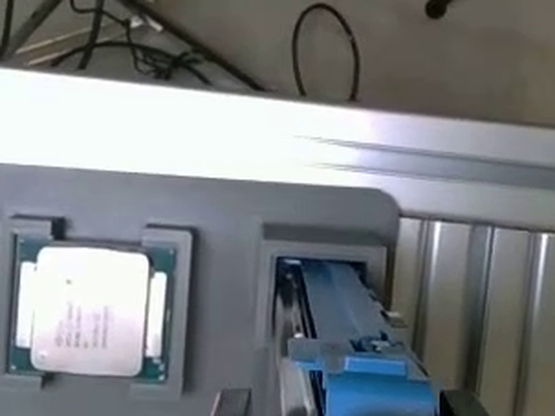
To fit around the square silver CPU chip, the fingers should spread 1.5 inches.
